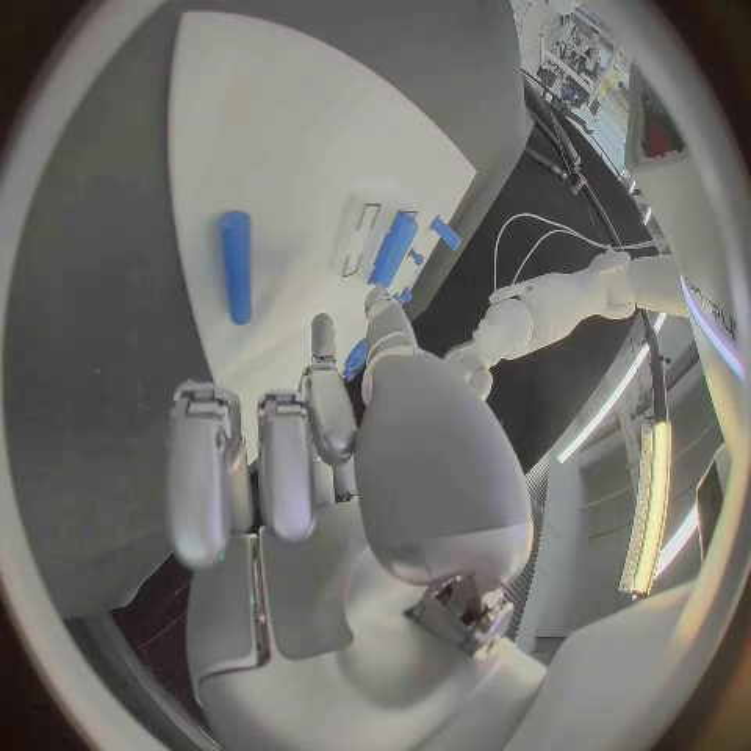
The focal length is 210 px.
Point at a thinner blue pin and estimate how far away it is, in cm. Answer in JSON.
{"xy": [235, 226], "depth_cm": 7.1}
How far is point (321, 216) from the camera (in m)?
0.122
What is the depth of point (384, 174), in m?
0.135
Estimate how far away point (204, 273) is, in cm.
8.2
